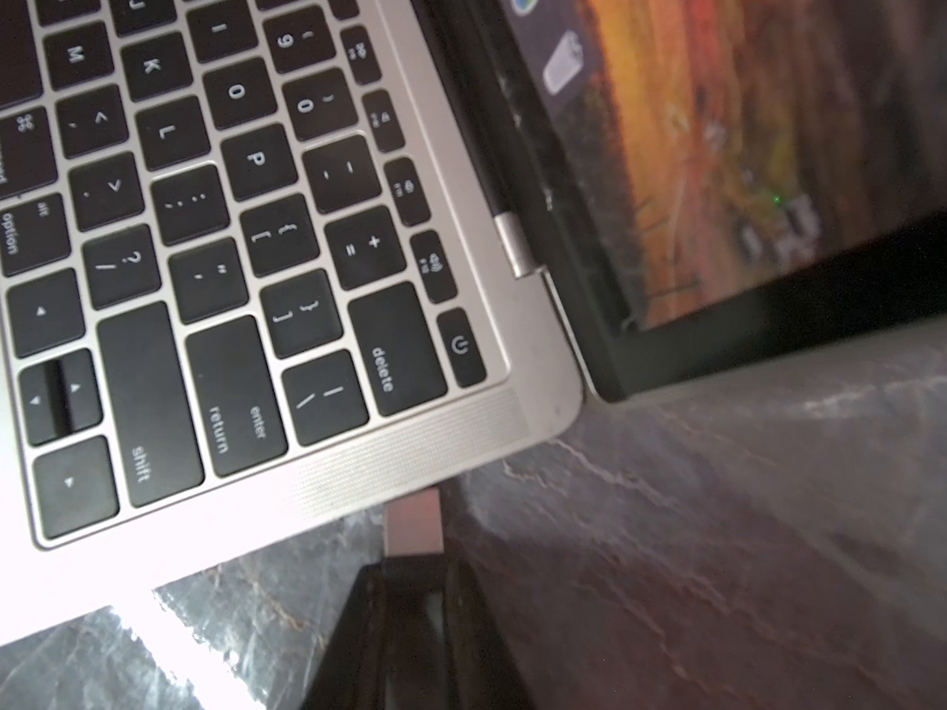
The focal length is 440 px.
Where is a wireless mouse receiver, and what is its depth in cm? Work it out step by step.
Position in the image: (413, 529)
Endpoints: (384, 524), (441, 520)
Span in the image = √((441 - 384)² + (524 - 520)²) = 57 px
Actual span ≈ 1.2 cm
Depth = focal length × actual span / span in the image = 440 × 1.2 / 57 = 9.3 cm
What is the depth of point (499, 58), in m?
0.10
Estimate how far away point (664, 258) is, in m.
0.07
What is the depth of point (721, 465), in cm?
10.5
